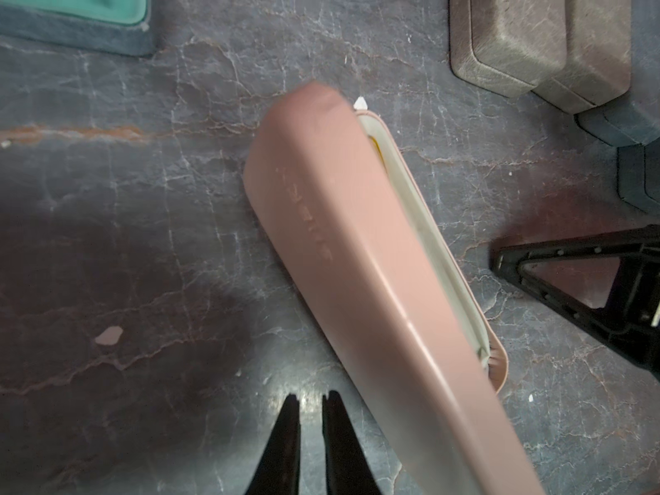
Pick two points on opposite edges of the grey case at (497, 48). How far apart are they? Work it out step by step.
Actual size ≈ 7.1 cm
Opposite edges: (450, 48), (565, 48)
Apparent size = 565 - 450 = 115 px
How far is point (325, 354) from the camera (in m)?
0.14
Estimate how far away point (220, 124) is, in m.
0.13
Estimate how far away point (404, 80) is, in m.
0.17
